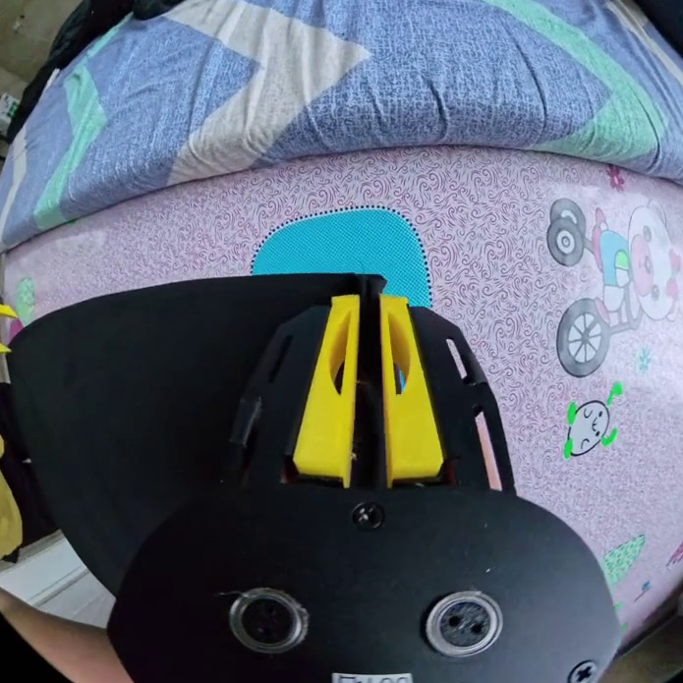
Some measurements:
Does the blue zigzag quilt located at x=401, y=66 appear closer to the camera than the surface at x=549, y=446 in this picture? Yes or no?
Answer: Yes.
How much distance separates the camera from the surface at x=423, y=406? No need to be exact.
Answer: 7 cm.
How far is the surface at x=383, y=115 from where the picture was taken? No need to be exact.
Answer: 13 cm.
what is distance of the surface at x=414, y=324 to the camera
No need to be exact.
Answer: 10 cm.
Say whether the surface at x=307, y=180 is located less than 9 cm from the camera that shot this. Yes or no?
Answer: No.
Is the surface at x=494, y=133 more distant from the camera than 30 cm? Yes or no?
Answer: No.
